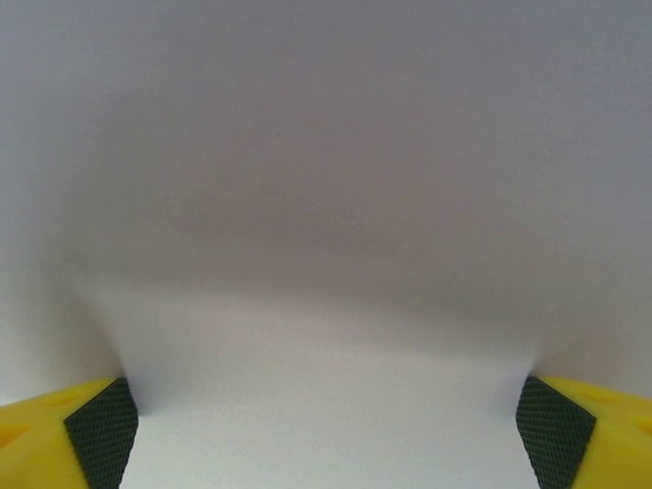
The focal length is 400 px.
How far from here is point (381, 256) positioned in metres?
0.07

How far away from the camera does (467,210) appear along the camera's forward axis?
6.9cm

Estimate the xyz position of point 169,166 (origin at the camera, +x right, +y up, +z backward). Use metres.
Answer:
(-0.025, 0.013, -0.066)

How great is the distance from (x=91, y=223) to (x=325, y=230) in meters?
0.04

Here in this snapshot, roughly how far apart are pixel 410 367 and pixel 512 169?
0.04 metres

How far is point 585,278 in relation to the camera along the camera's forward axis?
0.246 ft

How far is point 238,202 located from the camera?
69mm

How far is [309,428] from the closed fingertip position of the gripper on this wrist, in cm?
0.9

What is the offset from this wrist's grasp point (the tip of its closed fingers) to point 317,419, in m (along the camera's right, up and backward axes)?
(-0.002, -0.005, 0.000)

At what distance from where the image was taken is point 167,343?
0.08 m

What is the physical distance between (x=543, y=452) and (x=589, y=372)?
2.0 centimetres

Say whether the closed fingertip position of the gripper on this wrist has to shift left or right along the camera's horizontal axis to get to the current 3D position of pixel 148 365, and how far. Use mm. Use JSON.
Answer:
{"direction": "left", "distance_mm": 39}

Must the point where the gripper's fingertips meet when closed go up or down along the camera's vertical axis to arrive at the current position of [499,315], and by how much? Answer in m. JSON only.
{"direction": "up", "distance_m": 0.021}

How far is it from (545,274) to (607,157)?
2.3 cm

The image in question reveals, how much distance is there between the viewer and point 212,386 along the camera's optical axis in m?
0.09

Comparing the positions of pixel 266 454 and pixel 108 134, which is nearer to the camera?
pixel 108 134

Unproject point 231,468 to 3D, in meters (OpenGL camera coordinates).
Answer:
(-0.023, -0.057, -0.102)

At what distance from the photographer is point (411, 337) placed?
8.2 cm

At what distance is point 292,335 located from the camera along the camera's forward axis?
0.269 feet

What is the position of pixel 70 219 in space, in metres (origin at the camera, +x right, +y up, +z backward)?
(-0.045, 0.005, -0.071)

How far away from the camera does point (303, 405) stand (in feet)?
0.30

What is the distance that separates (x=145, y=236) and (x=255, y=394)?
4.3 centimetres

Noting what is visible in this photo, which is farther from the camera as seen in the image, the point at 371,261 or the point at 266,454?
the point at 266,454

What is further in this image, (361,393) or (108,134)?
(361,393)
